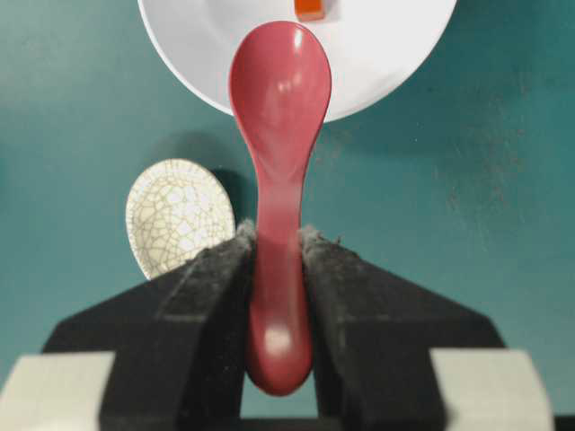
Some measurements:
Q1. farther from camera: pixel [93, 253] or pixel [338, 110]?
A1. Pixel [93, 253]

Q2. farther from camera: pixel [163, 75] or pixel [424, 17]?
A2. Pixel [163, 75]

Q3. How far does pixel [465, 192] lie from the point of view of this shot in cm?
A3. About 33.1 centimeters

Q4. How far does pixel [155, 189] lie from the point of view of this shot in cm?
A4. About 33.6 centimeters

Q5. How much distance separates the camera from pixel [75, 293] in cm?
A5. About 37.5 centimeters

Q6. How far from pixel [163, 75] is pixel [338, 110] in cm?
A6. About 13.0 centimeters

